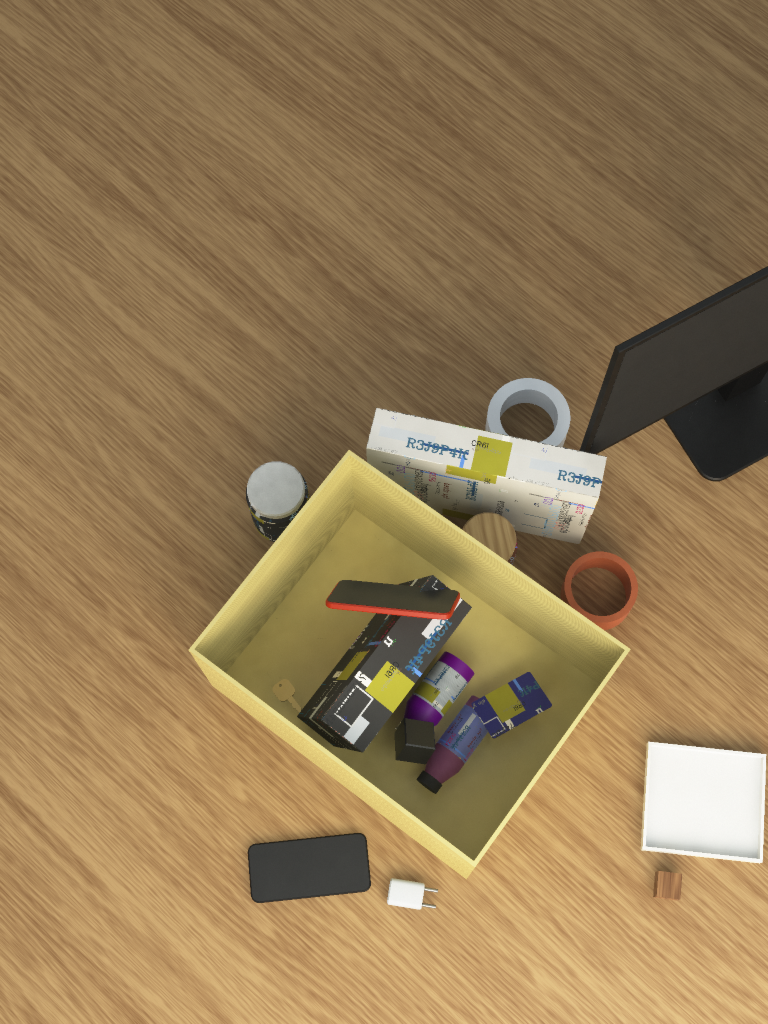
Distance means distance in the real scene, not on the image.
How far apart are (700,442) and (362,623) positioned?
510 millimetres

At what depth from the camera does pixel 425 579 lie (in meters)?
1.763

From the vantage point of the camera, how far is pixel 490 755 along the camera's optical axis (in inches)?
73.12

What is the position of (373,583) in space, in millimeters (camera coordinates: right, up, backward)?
(-12, -85, -1762)

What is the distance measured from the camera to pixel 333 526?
6.252 feet

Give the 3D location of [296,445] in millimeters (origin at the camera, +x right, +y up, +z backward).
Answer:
(-117, 89, -1985)

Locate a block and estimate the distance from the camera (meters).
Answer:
[667, 885], 1.786 meters

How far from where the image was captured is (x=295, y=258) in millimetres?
2067

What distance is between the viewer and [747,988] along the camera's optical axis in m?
1.775

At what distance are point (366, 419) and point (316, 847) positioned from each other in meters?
0.567

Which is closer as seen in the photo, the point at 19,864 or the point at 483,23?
the point at 19,864

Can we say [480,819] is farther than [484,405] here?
No

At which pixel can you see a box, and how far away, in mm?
(488, 474), 1760 mm

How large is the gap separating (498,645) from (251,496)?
1.210 feet

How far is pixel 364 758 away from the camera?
185.8 centimetres

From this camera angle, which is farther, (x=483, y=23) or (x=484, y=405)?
(x=483, y=23)

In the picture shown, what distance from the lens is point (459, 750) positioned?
181.8 cm

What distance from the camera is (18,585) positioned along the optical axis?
6.339 ft

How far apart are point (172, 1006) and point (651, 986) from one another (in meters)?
0.574
